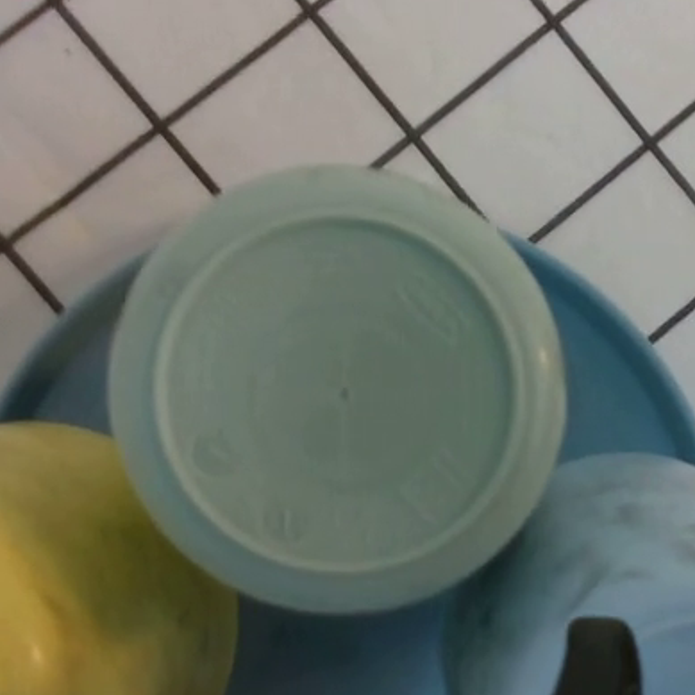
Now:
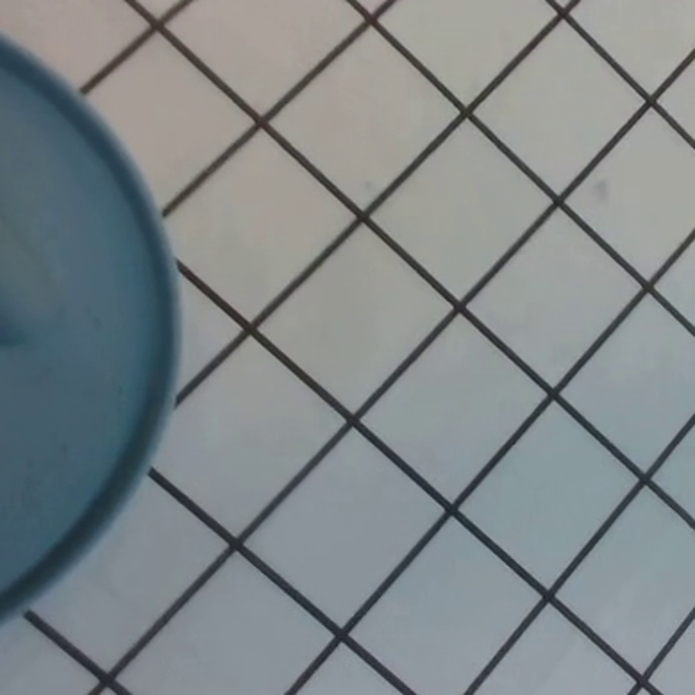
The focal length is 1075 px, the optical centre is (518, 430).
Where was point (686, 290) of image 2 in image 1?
out of view
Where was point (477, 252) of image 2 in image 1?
out of view
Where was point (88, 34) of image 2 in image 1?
[663, 274]
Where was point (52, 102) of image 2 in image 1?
[625, 348]
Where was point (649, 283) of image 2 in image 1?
out of view
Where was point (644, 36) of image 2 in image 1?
out of view
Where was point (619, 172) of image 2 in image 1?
out of view
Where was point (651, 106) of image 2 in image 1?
out of view
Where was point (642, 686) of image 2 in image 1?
out of view
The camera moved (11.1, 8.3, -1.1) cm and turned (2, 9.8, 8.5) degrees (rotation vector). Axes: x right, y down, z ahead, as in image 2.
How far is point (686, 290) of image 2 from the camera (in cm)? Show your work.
Match in image 1: out of view, so can't triangulate
Depth ≈ 36.9 cm
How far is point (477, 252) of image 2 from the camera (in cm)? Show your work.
Match in image 1: out of view, so can't triangulate
Depth ≈ 35.0 cm
